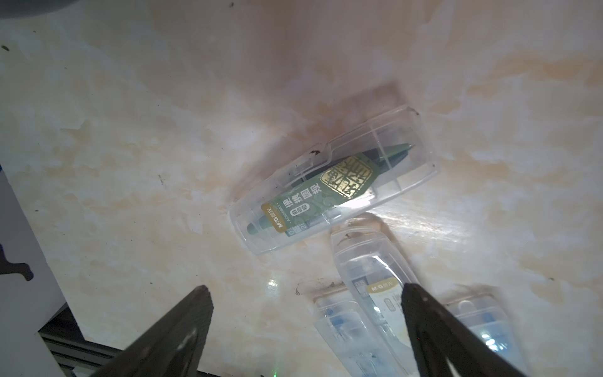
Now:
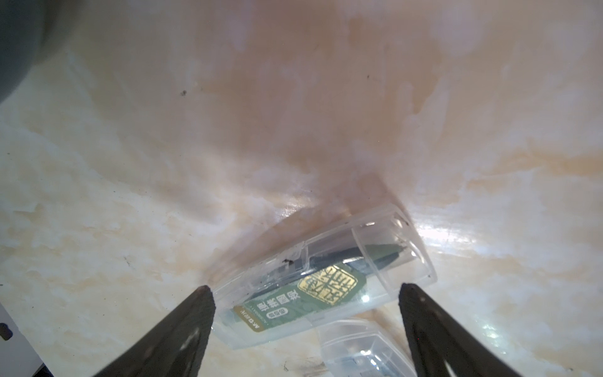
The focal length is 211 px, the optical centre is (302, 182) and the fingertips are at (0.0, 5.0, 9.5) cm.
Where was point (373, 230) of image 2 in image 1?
[389, 130]
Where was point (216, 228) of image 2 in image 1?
[247, 141]
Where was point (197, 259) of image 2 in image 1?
[226, 174]
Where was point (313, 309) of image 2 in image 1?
[332, 204]
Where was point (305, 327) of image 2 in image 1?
[323, 225]
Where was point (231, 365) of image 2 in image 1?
[247, 291]
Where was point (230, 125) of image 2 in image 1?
[268, 37]
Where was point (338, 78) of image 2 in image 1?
out of view
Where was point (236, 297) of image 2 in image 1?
[264, 196]
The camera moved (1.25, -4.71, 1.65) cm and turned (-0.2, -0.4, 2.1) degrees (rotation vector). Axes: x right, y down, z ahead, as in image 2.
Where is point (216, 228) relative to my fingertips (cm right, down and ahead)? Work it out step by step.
In image 1: (247, 141)
Lens distortion: small
Corrected for the turn = (247, 141) rotated by (0.2, 0.4, -2.1) degrees = (247, 142)
Parallax in y = 142 - 228 = -86 px
Pixels from centre = 142 - 182 = -40 px
Depth = (focal length · move down - pixels from centre · move ahead) / parallax = (211 · (-4.71) - (-40) · 1.65) / (-86) = (-993.81 - (-66)) / (-86) = -927.81 / (-86) = 10.8 cm
Right of the camera ≈ -4.4 cm
Down from the camera ≈ 2.2 cm
Offset = (right, down, depth) - fingertips = (-4.4, 2.2, 10.8) - (0.0, 5.0, 9.5) = (-4.4, -2.8, 1.3) cm
Is that point where the fingertips would close? no
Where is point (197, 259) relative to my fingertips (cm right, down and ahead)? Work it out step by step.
In image 1: (226, 174)
Lens distortion: small
Corrected for the turn = (226, 174) rotated by (0.2, 0.4, -2.1) degrees = (227, 176)
Parallax in y = 176 - 259 = -83 px
Pixels from centre = 176 - 182 = -6 px
Depth = (focal length · move down - pixels from centre · move ahead) / parallax = (211 · (-4.71) - (-6) · 1.65) / (-83) = (-993.81 - (-9.9)) / (-83) = -983.91 / (-83) = 11.9 cm
Right of the camera ≈ -6.0 cm
Down from the camera ≈ 4.1 cm
Offset = (right, down, depth) - fingertips = (-6.0, 4.1, 11.9) - (0.0, 5.0, 9.5) = (-6.0, -0.9, 2.4) cm
Is that point where the fingertips would close? no
